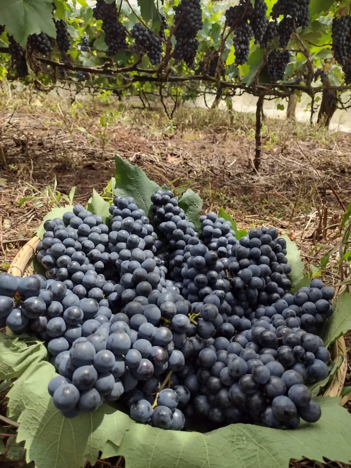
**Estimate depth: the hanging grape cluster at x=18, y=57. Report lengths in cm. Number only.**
153.6

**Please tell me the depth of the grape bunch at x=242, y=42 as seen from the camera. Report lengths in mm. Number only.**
1448

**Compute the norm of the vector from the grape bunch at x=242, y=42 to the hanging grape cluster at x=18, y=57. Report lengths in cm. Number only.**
77.1

